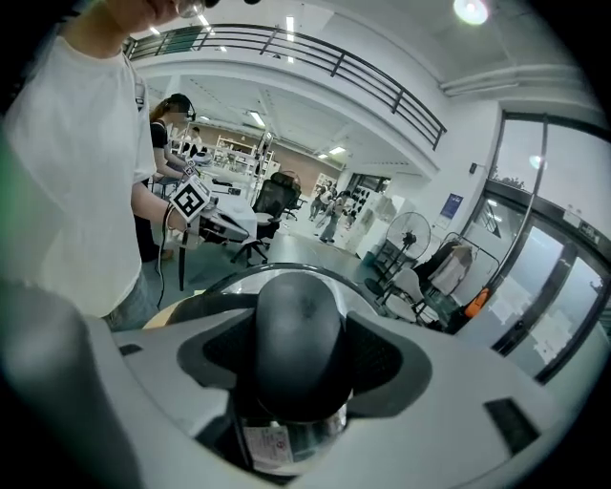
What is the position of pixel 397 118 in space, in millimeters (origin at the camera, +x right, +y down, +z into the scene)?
(1643, -2113, 1778)

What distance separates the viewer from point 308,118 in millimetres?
3053

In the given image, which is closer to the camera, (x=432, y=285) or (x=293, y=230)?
(x=432, y=285)

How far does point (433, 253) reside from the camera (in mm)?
2028

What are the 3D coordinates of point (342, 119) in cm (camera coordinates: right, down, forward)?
(84.0, -257.9, 248.8)

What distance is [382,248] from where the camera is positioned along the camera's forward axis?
290.6 cm

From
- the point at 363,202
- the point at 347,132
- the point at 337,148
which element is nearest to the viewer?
the point at 347,132

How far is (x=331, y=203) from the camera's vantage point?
3632 mm

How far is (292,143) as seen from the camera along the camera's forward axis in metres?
5.263

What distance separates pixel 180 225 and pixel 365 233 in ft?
12.337

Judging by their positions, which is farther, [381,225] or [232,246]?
[381,225]

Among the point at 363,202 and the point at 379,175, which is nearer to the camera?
the point at 379,175

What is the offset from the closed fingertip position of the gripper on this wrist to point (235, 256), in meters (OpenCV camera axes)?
(-0.821, 0.141, 1.564)

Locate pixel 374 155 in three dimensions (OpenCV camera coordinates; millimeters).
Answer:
(2151, -2561, 3688)

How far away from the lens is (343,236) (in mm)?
4547

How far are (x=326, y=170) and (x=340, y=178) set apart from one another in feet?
2.222

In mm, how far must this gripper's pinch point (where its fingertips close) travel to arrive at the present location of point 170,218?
365

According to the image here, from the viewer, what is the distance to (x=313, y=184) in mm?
5966

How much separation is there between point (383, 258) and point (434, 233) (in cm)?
126.0

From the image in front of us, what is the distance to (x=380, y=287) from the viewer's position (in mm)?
2431

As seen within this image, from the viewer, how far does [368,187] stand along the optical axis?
17.296 ft

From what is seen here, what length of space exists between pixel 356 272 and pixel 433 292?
1.548 metres

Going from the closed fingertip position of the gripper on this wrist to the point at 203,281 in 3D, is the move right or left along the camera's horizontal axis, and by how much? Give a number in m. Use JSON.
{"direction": "left", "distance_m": 0.980}

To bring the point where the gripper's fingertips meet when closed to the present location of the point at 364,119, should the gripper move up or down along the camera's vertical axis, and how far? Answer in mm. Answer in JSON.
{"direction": "up", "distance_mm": 2037}

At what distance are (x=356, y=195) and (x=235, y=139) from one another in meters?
5.844

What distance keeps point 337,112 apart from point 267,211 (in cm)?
196.1

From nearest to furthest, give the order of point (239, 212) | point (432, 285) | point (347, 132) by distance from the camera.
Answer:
point (239, 212)
point (432, 285)
point (347, 132)
